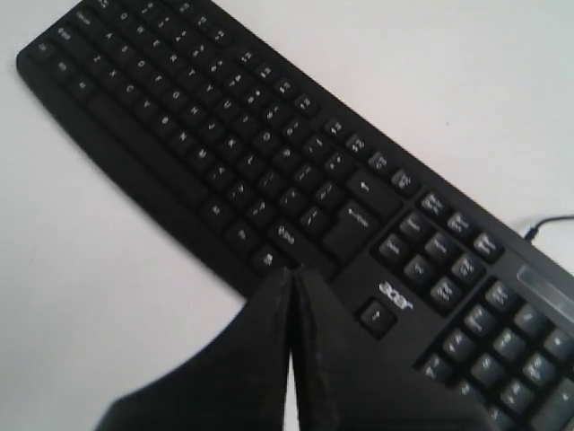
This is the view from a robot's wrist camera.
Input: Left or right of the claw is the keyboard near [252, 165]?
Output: Pretty sure it's left.
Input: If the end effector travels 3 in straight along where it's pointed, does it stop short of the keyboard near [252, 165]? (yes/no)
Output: yes
